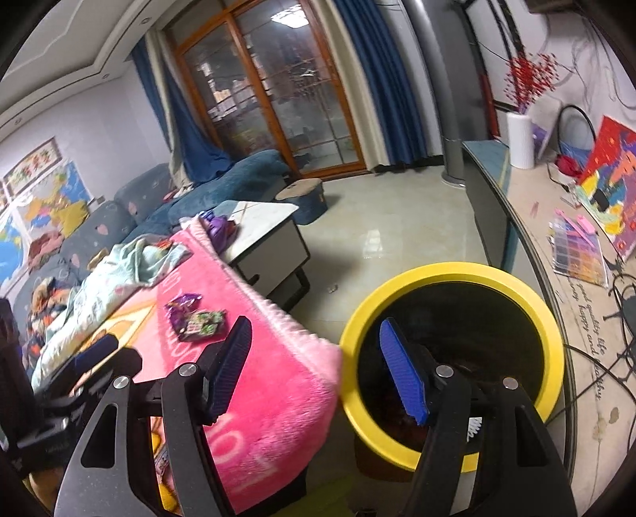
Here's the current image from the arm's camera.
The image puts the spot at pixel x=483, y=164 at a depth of 0.67 m.
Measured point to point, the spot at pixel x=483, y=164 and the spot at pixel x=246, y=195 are 1.58 m apart.
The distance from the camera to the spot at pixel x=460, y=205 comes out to 1.26 m.
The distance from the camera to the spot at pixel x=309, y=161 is 2.44 m.
